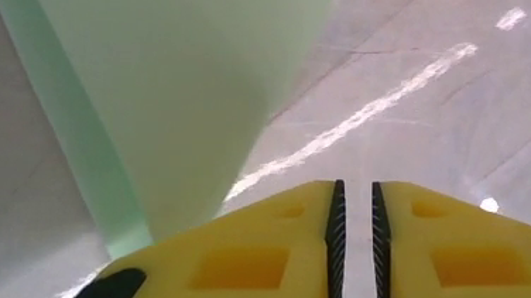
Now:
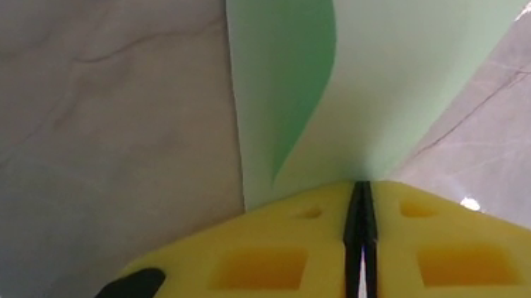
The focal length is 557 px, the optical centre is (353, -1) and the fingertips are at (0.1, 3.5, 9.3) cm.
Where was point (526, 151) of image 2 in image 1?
[385, 130]
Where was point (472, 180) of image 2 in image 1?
[324, 159]
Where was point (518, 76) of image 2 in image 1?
[353, 56]
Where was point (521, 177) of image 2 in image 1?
[387, 155]
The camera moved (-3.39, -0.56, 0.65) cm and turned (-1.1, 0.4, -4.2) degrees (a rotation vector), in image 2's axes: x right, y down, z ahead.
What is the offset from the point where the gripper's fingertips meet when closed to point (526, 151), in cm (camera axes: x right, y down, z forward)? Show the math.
In image 1: (385, 130)
Lens distortion: small
Corrected for the turn = (385, 130) rotated by (1.1, -0.4, 4.2) degrees = (372, 121)
Shift in x = 372 - 526 = -154 px
Pixels from centre = 372 - 353 = 19 px
Depth = (focal length × move right - pixels from centre × move ahead) / shift = (557 × (-3.39) - 19 × 0.65) / (-154) = (-1888.23 - 12.35) / (-154) = -1900.58 / (-154) = 12.3 cm
Right of the camera = (x - centre x) × depth / focal length = (526 - 353) × 12.3 / 557 = 3.8 cm
Down from the camera = (y - centre y) × depth / focal length = (151 - (-1)) × 12.3 / 557 = 3.4 cm
Offset = (right, down, depth) - fingertips = (3.8, 3.4, 12.3) - (0.1, 3.5, 9.3) = (3.7, -0.1, 3.0) cm
Between the fingers? no
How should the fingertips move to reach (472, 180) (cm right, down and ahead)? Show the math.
In image 1: (324, 159)
Lens distortion: small
Corrected for the turn = (324, 159) rotated by (1.1, -0.4, 4.2) degrees = (309, 145)
Shift in x = 309 - 472 = -163 px
Pixels from centre = 309 - 353 = -44 px
Depth = (focal length × move right - pixels from centre × move ahead) / shift = (557 × (-3.39) - (-44) × 0.65) / (-163) = (-1888.23 - (-28.6)) / (-163) = -1859.63 / (-163) = 11.4 cm
Right of the camera = (x - centre x) × depth / focal length = (472 - 353) × 11.4 / 557 = 2.4 cm
Down from the camera = (y - centre y) × depth / focal length = (180 - (-1)) × 11.4 / 557 = 3.7 cm
Offset = (right, down, depth) - fingertips = (2.4, 3.7, 11.4) - (0.1, 3.5, 9.3) = (2.3, 0.2, 2.1) cm
Between the fingers? no
